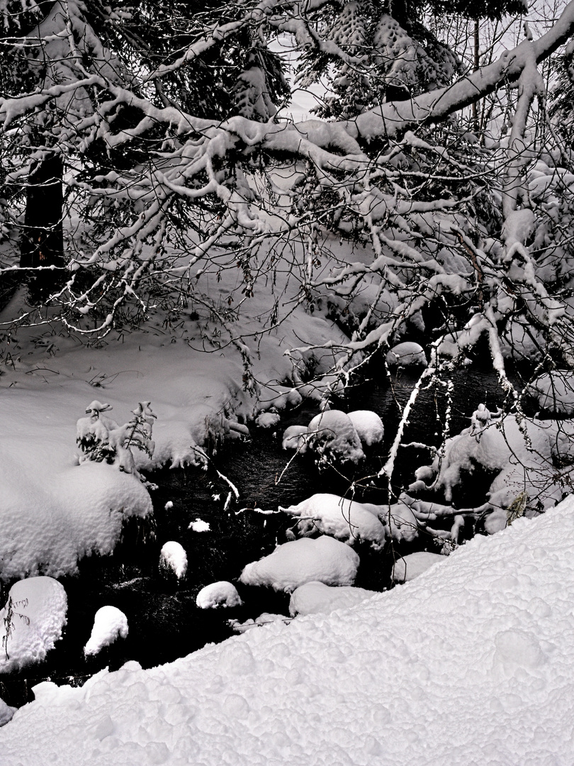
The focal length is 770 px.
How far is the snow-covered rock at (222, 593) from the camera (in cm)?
634.0
